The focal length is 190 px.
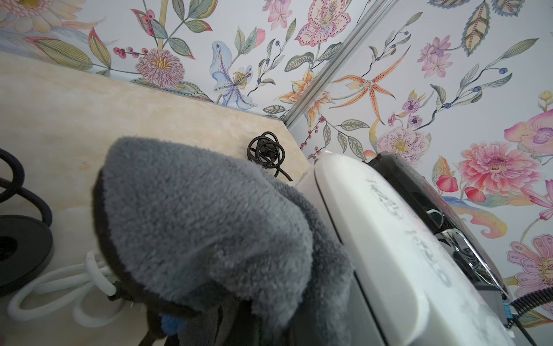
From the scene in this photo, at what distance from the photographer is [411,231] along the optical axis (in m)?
0.10

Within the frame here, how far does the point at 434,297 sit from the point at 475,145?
57.0 cm

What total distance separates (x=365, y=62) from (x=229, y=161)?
68.7cm

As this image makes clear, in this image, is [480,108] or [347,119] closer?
[480,108]

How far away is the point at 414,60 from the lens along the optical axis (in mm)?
528

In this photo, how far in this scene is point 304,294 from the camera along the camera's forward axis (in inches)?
2.78

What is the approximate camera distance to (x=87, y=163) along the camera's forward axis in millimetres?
246

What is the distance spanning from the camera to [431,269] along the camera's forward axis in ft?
0.28

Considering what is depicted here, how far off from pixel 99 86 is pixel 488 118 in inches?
31.19

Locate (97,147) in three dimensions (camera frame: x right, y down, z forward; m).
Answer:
(-0.242, -0.027, 0.265)

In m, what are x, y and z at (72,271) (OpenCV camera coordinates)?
(-0.192, 0.092, 0.185)

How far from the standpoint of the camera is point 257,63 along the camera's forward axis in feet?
1.71

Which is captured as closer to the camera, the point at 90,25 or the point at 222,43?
the point at 90,25

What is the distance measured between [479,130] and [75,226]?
0.74 metres

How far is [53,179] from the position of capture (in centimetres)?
21.5

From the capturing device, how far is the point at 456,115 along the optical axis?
0.48 meters

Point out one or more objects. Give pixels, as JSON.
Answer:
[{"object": "black cable coil", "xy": [267, 152]}, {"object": "fluffy grey cloth", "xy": [195, 215]}, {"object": "white cable", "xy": [59, 284]}]

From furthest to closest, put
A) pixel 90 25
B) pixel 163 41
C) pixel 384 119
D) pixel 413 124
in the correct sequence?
pixel 384 119 → pixel 413 124 → pixel 163 41 → pixel 90 25
